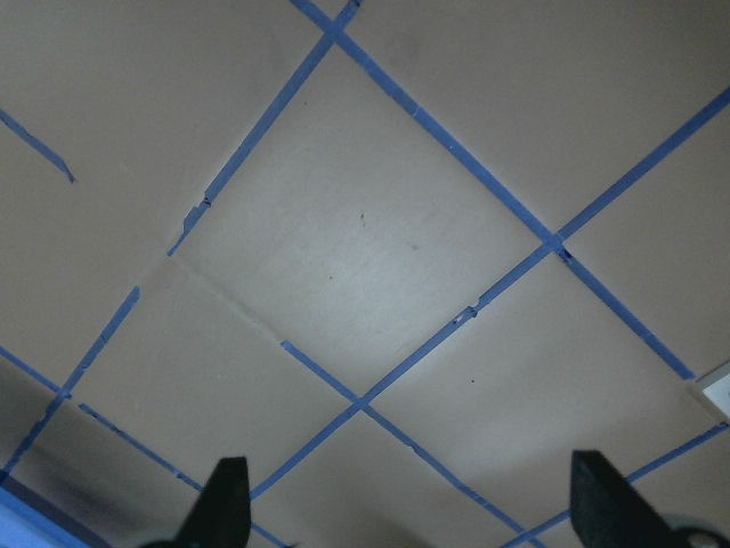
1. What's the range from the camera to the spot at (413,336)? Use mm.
497mm.
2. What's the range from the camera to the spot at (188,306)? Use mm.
517mm.
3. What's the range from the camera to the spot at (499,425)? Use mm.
528mm.
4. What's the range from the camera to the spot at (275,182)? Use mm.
450mm.
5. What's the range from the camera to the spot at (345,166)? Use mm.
436mm.
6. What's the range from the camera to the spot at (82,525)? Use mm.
692mm.
